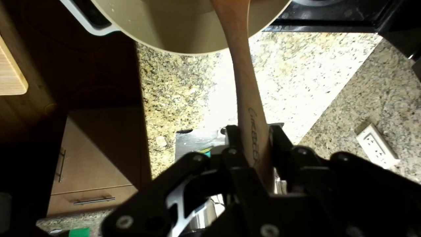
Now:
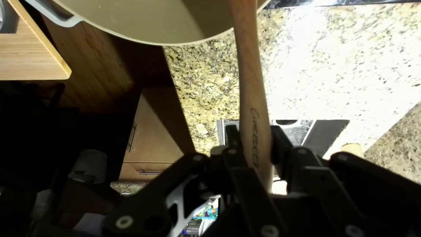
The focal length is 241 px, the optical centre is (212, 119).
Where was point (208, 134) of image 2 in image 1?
[166, 146]
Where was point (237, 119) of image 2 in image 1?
[196, 128]
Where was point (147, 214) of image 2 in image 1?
on the gripper
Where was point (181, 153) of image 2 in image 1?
[122, 176]
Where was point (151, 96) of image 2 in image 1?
[81, 119]
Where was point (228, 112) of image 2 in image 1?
[189, 122]
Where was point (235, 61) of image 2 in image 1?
[202, 74]
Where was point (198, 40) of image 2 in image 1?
[212, 51]
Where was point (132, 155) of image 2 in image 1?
[62, 186]
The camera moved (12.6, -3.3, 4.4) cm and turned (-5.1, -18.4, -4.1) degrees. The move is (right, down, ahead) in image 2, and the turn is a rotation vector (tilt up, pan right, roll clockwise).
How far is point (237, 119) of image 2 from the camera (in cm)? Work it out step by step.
Match in image 1: (196, 128)
Lens distortion: small
Corrected for the turn = (196, 128) rotated by (5.1, 18.4, 4.1) degrees = (275, 108)
Shift in x = 275 - 237 = 38 px
Pixels from centre = 275 - 212 = 63 px
Depth = (focal length × move right - pixels from centre × move ahead) / shift = (241 × 12.6 - 63 × 4.4) / 38 = (3036.6 - 277.2) / 38 = 2759.4 / 38 = 72.6 cm
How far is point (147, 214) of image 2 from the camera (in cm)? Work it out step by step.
Match in image 1: it moves with the camera, so can't triangulate
Estimated depth ≈ 8.5 cm
